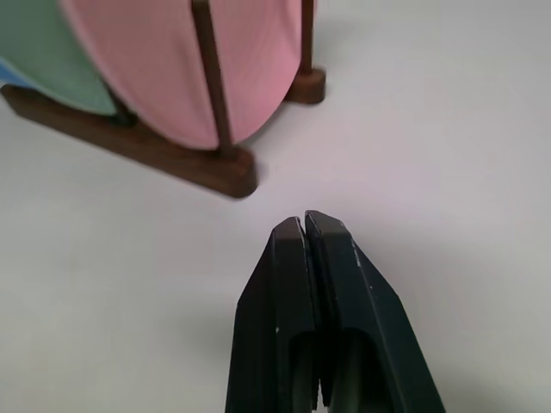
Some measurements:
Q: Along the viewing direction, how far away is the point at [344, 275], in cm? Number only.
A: 6.6
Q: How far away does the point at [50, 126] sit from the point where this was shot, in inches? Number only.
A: 9.8
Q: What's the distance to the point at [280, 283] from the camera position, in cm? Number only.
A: 6.6
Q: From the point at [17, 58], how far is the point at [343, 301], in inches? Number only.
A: 7.3
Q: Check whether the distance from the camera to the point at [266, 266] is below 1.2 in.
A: no
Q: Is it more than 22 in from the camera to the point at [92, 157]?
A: no
